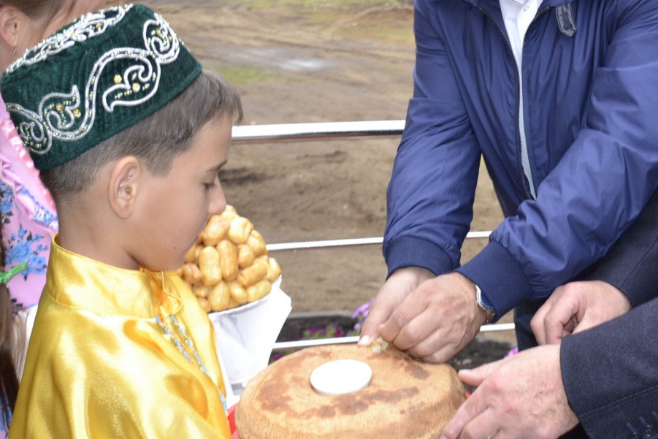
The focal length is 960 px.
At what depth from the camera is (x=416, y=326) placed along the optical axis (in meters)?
1.96

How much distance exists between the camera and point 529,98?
2365 mm

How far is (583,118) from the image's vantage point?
7.66 feet

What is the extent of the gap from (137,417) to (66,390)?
128 millimetres

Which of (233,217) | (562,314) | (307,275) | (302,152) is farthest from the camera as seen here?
(302,152)

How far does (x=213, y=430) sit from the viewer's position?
1.60 meters

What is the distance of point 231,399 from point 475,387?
58 centimetres

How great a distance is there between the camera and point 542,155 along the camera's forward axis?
2408mm

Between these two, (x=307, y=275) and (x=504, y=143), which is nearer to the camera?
(x=504, y=143)

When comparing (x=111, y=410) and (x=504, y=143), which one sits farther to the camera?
(x=504, y=143)

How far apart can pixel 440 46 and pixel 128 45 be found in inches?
44.1

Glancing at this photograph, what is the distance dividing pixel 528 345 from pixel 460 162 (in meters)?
0.60

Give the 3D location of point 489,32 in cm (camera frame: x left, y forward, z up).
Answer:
(-41, 242, 48)

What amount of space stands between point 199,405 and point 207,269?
0.76 metres

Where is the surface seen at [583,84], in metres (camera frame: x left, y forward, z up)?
(-0.62, 2.30, 0.33)

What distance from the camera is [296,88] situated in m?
13.9

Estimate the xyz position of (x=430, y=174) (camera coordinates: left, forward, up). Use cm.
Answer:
(-26, 249, 12)

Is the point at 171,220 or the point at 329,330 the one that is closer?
the point at 171,220

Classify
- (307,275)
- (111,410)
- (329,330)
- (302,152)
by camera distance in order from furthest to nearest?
1. (302,152)
2. (307,275)
3. (329,330)
4. (111,410)

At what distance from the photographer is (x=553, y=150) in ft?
7.88

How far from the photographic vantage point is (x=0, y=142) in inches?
96.4

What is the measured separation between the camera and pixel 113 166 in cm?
168

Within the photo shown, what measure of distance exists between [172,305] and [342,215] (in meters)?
6.92
